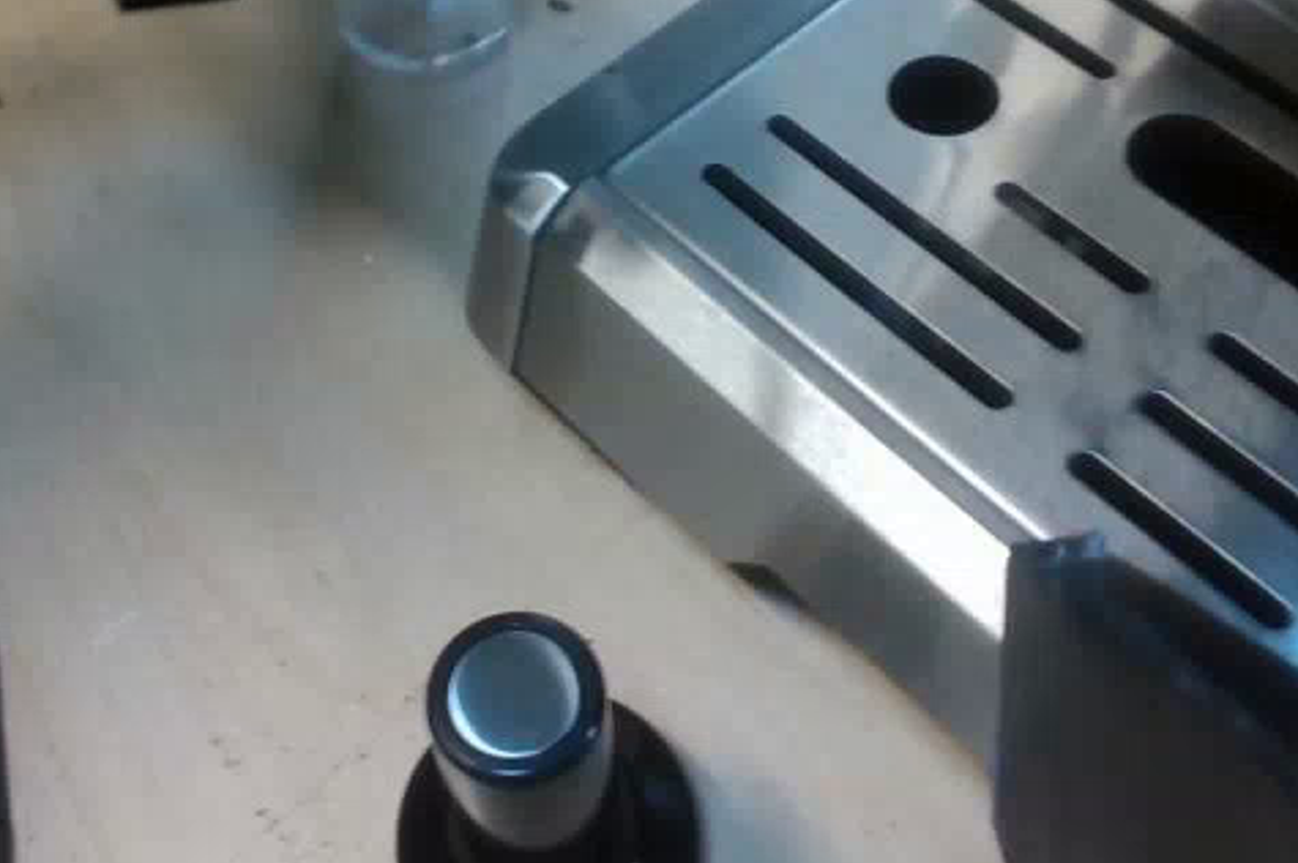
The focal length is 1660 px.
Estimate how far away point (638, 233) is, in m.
0.282
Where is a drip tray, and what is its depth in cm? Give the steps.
Pixel: (960, 282)
Endpoints: (807, 603), (1258, 9)
Span in the image = √((1258 − 807)² + (603 − 9)²) = 746 px
Physical span ≈ 13.1 cm
Distance from the camera = focal length × physical span ÷ span in the image = 1660 × 13.1 ÷ 746 = 29.2 cm
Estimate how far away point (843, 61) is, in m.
0.298
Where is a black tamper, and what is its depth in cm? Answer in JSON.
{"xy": [547, 815], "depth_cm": 23.3}
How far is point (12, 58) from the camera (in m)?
0.403
